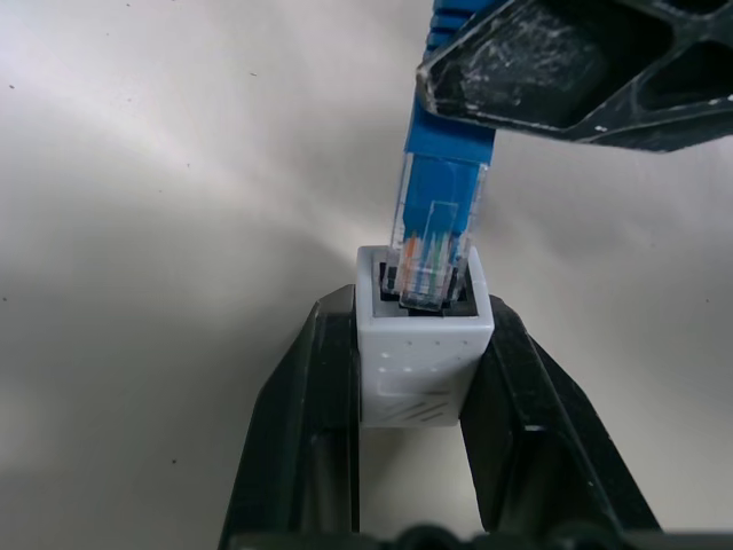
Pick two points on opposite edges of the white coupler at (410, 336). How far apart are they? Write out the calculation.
True span ≈ 2.1 cm
Endpoints: (357, 336), (490, 336)
Apparent span = 490 − 357 = 133 px
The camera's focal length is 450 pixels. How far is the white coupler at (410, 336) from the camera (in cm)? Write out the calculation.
Depth = focal length × true span / apparent span = 450 × 2.1 / 133 = 7.1 cm
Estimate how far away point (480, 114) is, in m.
0.060
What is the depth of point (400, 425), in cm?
8.7
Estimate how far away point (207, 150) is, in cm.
11.4
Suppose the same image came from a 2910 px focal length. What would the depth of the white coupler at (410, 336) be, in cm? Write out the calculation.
Depth = focal length × true span / apparent span = 2910 × 2.1 / 133 = 45.9 cm
